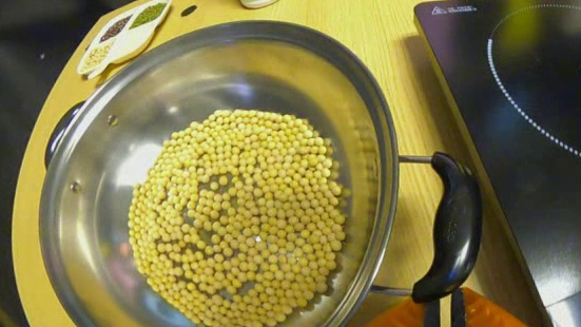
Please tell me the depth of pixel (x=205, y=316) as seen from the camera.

20.7 cm.

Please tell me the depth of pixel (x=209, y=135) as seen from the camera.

28.3 cm.

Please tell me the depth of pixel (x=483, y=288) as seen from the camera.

16.7 cm.

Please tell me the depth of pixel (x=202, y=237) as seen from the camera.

24.0 cm.

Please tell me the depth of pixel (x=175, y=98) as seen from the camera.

29.3 cm.

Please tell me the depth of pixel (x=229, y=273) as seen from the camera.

22.0 cm.

